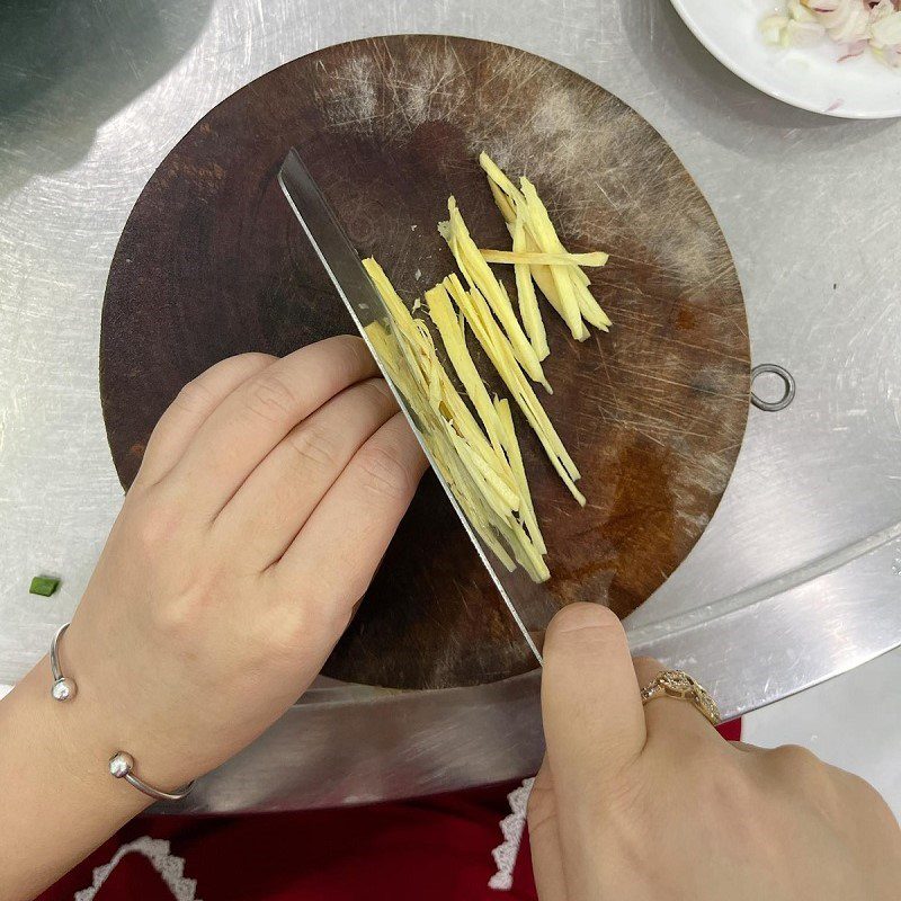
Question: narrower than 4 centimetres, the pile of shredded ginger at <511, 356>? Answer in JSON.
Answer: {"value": false}

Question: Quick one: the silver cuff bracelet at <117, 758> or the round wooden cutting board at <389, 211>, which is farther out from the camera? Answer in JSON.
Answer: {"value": "round wooden cutting board"}

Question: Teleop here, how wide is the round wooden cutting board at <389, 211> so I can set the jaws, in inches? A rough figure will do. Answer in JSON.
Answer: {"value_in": 10}

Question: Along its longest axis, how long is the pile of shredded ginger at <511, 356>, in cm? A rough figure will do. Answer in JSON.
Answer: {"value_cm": 16}

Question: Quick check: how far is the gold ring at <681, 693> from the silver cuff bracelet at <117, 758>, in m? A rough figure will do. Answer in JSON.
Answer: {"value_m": 0.19}

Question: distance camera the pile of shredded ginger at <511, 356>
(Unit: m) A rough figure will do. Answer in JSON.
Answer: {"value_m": 0.41}

